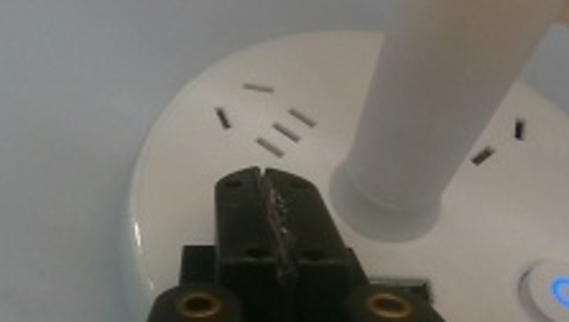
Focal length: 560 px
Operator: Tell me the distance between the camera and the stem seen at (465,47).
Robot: 8.4 centimeters
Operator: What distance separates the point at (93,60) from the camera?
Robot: 18.7 centimeters
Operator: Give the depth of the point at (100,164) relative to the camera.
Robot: 16.1 centimeters
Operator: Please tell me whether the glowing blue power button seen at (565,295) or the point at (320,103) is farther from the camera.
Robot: the point at (320,103)
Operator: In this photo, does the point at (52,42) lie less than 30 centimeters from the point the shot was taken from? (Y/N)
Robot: Y
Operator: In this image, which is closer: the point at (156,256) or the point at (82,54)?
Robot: the point at (156,256)
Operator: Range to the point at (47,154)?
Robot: 16.1 centimeters
